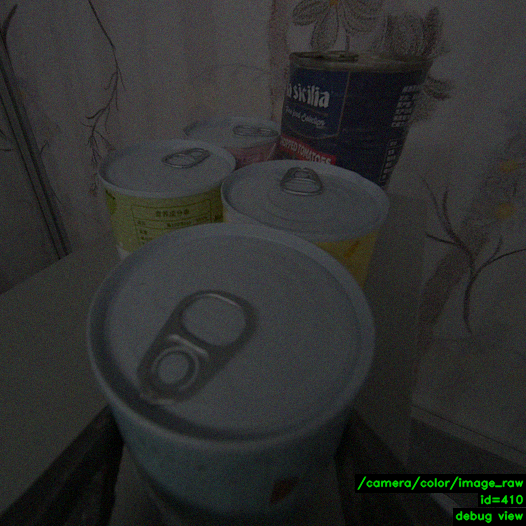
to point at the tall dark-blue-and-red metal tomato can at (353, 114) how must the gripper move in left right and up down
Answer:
right: 6.6 centimetres; up: 7.8 centimetres
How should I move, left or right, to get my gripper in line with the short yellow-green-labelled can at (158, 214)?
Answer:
left
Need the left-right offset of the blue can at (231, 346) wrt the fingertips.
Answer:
right: 0.2 centimetres
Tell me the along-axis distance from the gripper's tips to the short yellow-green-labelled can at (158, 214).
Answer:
7.4 centimetres
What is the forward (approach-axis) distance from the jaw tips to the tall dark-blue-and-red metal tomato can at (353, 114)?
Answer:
10.1 centimetres
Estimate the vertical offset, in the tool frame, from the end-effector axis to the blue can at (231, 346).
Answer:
up: 3.6 centimetres
